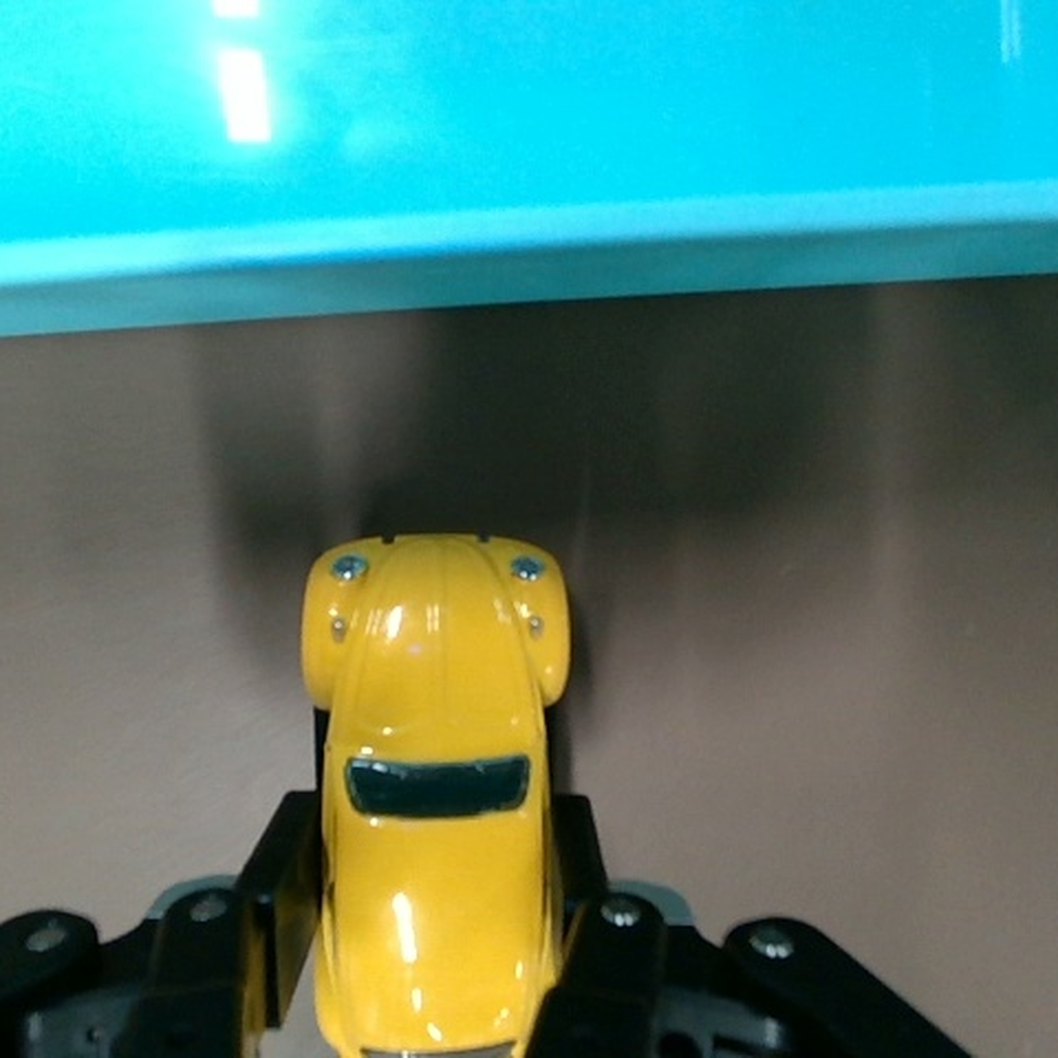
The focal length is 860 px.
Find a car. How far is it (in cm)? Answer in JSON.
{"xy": [435, 638], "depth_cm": 13.6}
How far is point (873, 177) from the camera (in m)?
0.172
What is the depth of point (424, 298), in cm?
15.1
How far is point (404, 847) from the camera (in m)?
0.127
